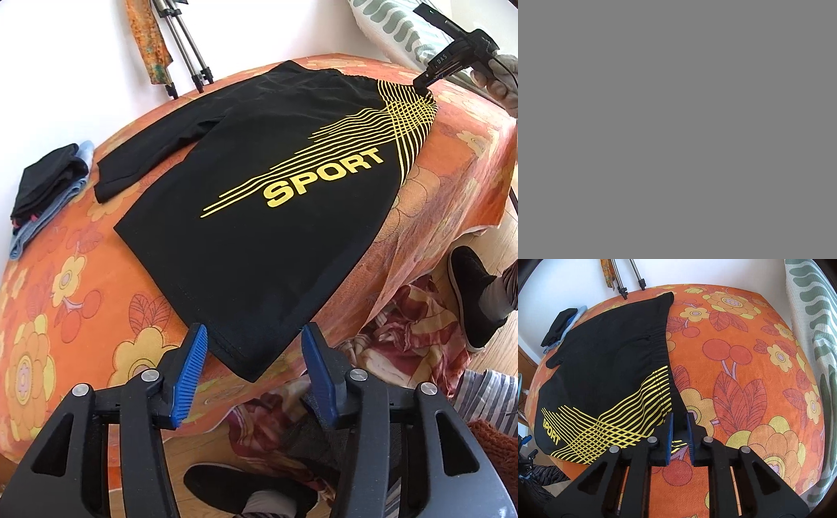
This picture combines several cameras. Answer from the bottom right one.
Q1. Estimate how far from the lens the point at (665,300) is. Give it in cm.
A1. 25.4 cm

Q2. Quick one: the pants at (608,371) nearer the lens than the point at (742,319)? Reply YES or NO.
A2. YES

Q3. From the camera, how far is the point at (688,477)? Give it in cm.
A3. 11.1 cm

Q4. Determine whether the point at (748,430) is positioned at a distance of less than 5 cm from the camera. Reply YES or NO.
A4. NO

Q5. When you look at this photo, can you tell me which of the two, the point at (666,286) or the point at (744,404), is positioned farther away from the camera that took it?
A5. The point at (666,286)

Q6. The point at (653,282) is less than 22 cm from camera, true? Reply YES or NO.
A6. NO

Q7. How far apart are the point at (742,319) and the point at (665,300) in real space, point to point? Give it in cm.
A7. 19.2 cm

